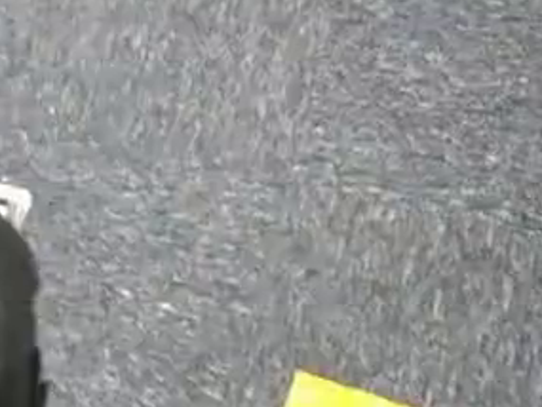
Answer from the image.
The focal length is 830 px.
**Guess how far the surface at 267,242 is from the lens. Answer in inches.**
35

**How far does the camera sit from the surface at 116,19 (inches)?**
44

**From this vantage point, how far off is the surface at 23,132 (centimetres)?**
118

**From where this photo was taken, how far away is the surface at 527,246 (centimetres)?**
71

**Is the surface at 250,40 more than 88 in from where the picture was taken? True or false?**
false

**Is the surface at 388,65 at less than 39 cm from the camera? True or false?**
false

